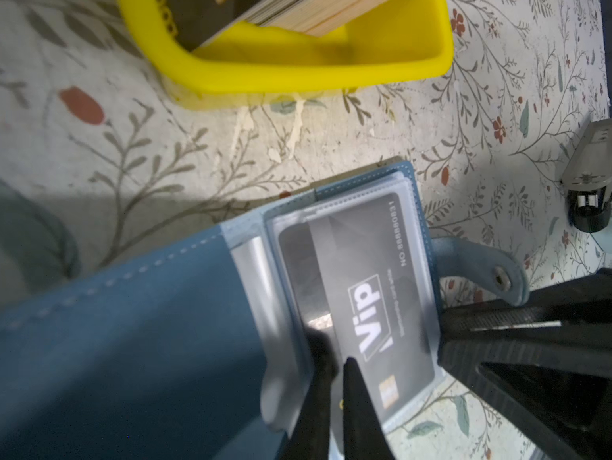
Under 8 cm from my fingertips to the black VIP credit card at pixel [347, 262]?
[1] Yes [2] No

1

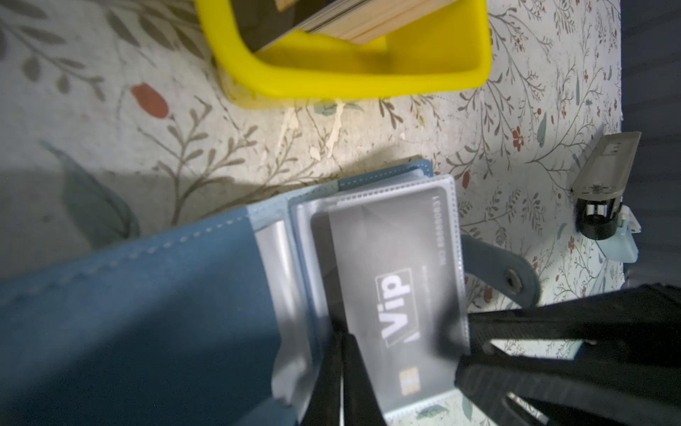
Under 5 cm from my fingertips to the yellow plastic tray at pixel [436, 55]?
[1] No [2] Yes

1

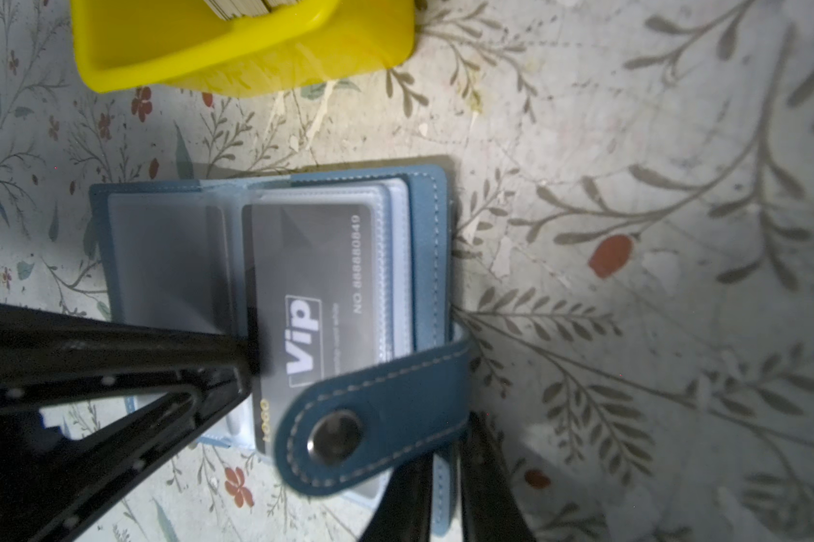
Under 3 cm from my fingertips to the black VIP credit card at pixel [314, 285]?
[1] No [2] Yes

1

